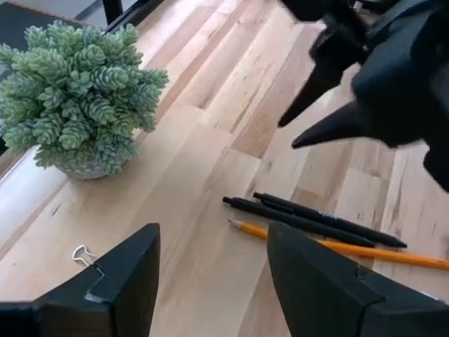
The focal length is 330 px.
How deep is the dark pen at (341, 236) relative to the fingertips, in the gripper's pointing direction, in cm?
17.3 cm
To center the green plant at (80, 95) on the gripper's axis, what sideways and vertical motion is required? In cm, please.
left by 10.0 cm, up by 3.3 cm
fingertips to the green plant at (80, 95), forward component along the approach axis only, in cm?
17.5 cm
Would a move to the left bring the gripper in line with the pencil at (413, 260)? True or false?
false
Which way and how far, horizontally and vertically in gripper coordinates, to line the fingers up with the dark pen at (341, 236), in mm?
right by 131 mm, down by 96 mm
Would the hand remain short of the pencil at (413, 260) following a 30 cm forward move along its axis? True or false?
false
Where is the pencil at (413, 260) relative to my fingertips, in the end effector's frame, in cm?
right by 18.8 cm, down by 10.7 cm, forward by 15.1 cm
